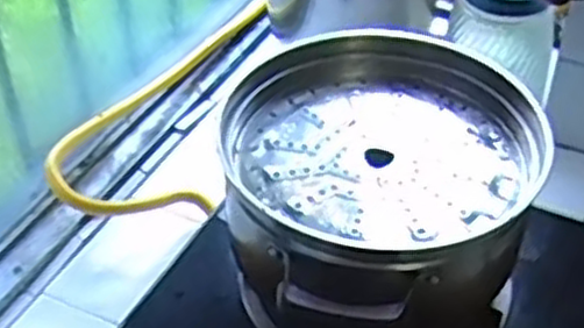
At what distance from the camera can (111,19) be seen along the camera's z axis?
986mm

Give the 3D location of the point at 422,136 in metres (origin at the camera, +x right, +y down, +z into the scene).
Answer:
(0.103, -0.022, 0.687)

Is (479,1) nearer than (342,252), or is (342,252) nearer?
(342,252)

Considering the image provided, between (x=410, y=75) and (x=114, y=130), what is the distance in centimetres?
39.0

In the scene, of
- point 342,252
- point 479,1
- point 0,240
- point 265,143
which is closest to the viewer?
point 342,252

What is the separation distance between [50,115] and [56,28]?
9.3 cm

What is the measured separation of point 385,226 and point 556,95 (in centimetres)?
43.2

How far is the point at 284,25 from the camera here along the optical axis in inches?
41.93

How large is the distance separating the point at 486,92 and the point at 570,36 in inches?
10.81

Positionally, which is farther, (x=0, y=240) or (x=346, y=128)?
(x=0, y=240)

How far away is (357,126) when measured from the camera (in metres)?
0.694

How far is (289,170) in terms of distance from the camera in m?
0.660

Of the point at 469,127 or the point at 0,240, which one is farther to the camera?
the point at 0,240

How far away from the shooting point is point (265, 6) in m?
1.121

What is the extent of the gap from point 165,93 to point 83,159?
14.2 cm

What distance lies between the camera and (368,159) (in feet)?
2.183

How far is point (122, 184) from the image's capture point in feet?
3.044

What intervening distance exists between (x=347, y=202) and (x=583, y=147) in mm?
449

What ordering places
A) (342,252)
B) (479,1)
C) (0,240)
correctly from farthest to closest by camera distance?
(479,1), (0,240), (342,252)

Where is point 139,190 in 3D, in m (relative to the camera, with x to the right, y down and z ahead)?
(-0.167, 0.029, 0.941)

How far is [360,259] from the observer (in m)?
0.575

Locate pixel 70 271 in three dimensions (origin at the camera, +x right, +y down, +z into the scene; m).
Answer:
(-0.234, 0.114, 0.908)

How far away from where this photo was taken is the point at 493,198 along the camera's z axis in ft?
2.065
